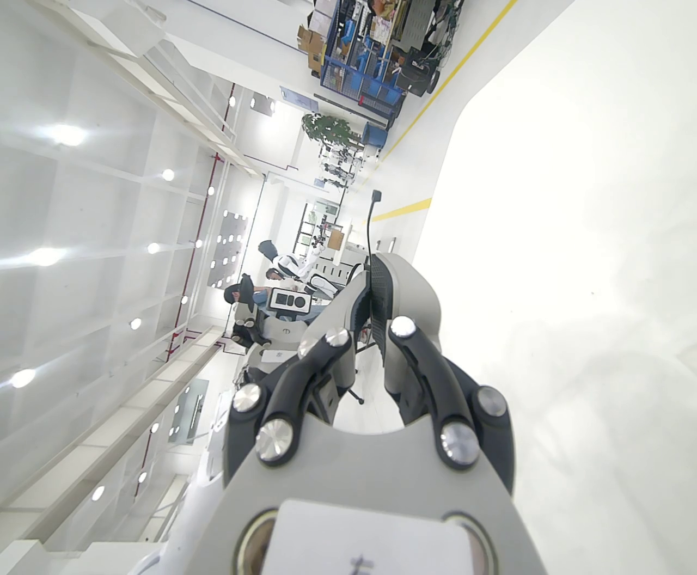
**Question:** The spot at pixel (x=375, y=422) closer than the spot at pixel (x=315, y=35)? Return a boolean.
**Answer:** true

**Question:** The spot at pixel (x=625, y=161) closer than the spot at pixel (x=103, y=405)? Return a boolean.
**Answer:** true

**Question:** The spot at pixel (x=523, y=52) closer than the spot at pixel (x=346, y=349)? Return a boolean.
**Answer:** false

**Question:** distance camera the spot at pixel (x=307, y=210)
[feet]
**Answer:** 22.5 ft

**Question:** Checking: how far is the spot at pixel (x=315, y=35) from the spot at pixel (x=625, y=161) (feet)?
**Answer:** 17.6 ft

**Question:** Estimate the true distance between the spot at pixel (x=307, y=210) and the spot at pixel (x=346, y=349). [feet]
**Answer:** 23.6 ft

